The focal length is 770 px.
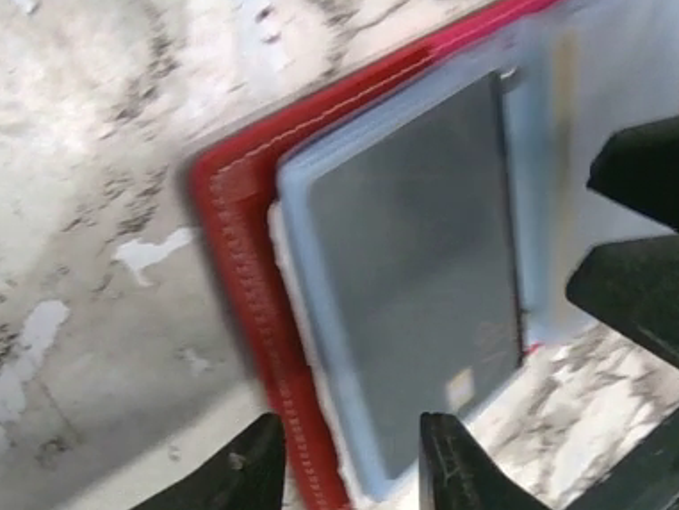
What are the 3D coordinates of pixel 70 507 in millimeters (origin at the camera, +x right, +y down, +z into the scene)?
(-50, 47, 142)

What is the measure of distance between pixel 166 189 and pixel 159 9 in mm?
28

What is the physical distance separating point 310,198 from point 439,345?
0.190 feet

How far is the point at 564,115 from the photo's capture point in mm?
184

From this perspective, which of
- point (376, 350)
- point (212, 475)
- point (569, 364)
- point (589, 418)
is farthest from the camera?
point (589, 418)

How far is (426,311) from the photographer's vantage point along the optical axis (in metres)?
0.173

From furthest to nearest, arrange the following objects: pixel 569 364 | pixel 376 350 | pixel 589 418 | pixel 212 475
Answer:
pixel 589 418, pixel 569 364, pixel 376 350, pixel 212 475

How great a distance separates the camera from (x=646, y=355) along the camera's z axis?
0.292 metres

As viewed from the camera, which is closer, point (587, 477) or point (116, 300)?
point (116, 300)

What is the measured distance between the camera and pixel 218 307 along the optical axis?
0.490ft

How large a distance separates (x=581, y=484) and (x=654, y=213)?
0.160 metres

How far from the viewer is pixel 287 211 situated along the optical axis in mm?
141

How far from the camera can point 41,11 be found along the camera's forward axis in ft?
0.371

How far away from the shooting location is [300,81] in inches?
5.69

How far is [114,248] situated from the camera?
0.132 metres

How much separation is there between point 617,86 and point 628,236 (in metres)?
0.048

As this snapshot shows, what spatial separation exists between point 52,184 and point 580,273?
0.289ft

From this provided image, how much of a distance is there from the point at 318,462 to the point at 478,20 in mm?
104

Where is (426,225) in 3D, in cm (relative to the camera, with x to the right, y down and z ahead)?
(1.9, -0.6, 16.4)

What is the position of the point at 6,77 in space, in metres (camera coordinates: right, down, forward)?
(-0.046, -0.024, 0.113)

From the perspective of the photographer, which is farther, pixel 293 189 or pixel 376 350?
pixel 376 350

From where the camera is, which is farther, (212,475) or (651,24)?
(651,24)

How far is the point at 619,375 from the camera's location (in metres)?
0.282
